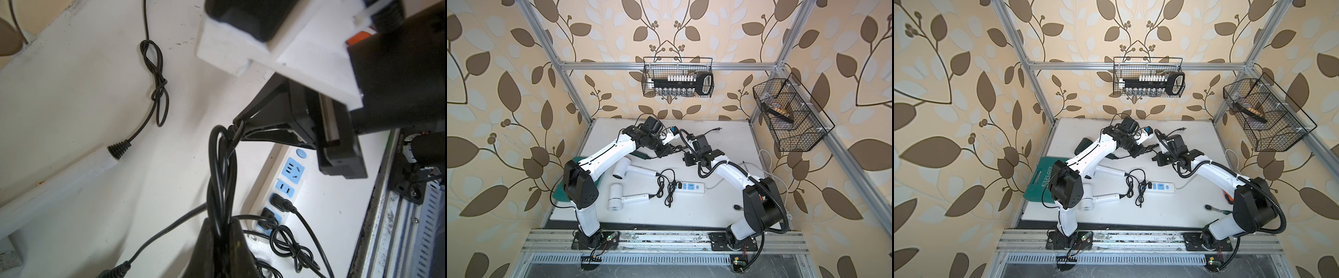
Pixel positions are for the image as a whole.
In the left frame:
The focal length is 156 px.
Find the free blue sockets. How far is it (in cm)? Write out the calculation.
Location: (293, 169)
Edges: (284, 166), (302, 175)
Size in pixels = sqrt((302 - 284)^2 + (175 - 166)^2) = 20 px
Real size ≈ 3.4 cm
Depth = focal length * real size / size in pixels = 156 * 3.4 / 20 = 26.5 cm
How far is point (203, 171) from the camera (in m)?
0.28
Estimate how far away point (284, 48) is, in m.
0.07
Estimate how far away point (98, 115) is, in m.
0.27
